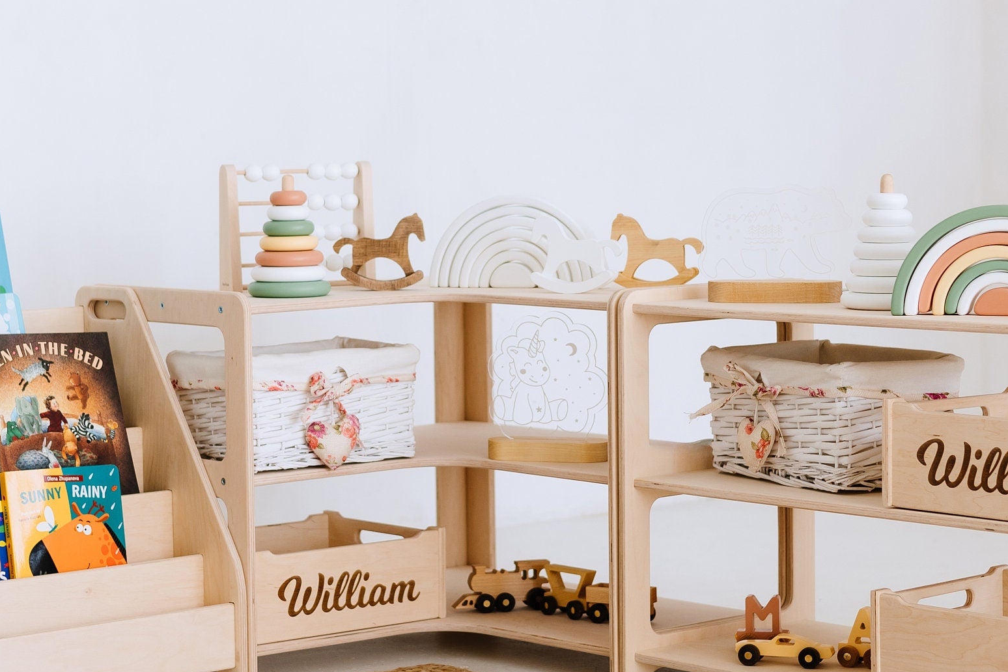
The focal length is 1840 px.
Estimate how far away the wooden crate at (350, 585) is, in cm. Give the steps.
Edge pixels: (255, 584), (444, 555)
Real size ≈ 37.9 cm
Size in pixels = sqrt((444 - 255)^2 + (584 - 555)^2) = 191 px
Distance from the camera = focal length * real size / size in pixels = 1840 * 37.9 / 191 = 365.1 cm
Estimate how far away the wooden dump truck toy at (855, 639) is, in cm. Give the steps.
Edge pixels: (861, 607), (857, 666)
Real size ≈ 10.3 cm
Size in pixels = sqrt((861 - 857)^2 + (666 - 607)^2) = 59 px
Distance from the camera = focal length * real size / size in pixels = 1840 * 10.3 / 59 = 321.2 cm
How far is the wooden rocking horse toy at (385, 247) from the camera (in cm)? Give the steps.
Edge pixels: (339, 240), (422, 240)
Real size ≈ 17.8 cm
Size in pixels = 422 - 339 = 83 px
Distance from the camera = focal length * real size / size in pixels = 1840 * 17.8 / 83 = 394.6 cm
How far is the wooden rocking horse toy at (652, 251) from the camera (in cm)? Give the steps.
Edge pixels: (612, 238), (696, 238)
Real size ≈ 16.6 cm
Size in pixels = 696 - 612 = 84 px
Distance from the camera = focal length * real size / size in pixels = 1840 * 16.6 / 84 = 363.6 cm
